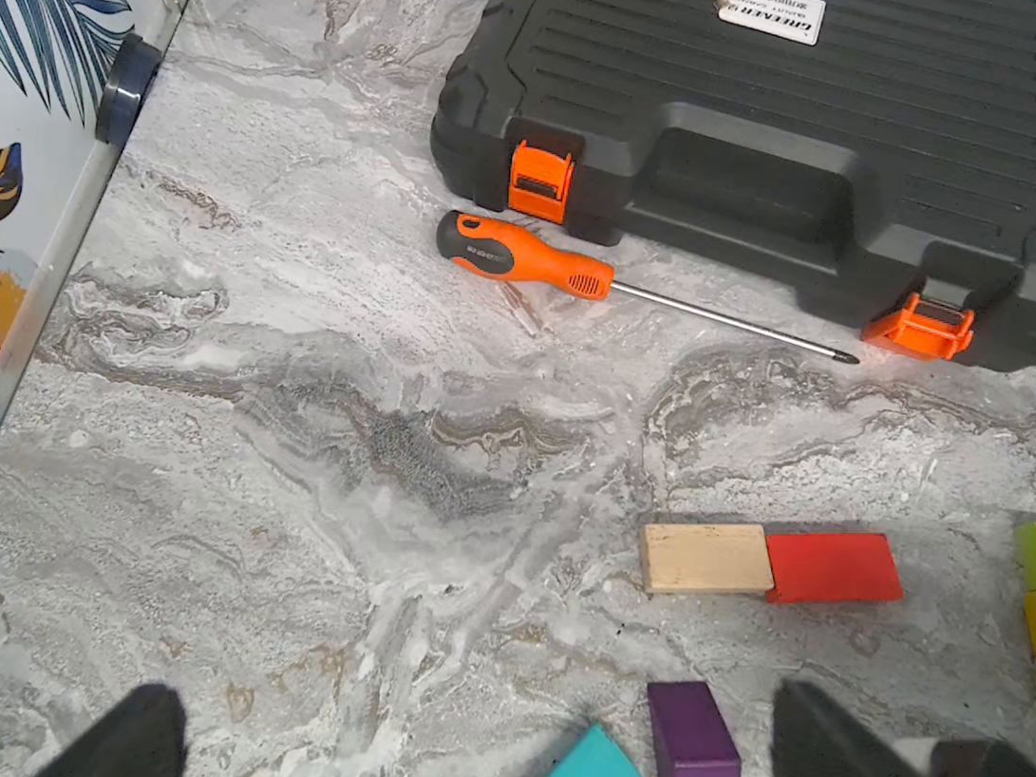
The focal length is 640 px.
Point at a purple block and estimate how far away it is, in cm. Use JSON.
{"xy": [697, 757], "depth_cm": 26.9}
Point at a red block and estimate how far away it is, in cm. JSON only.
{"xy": [824, 567], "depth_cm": 31.1}
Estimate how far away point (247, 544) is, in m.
0.335
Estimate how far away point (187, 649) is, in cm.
31.4
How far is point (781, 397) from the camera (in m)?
0.367
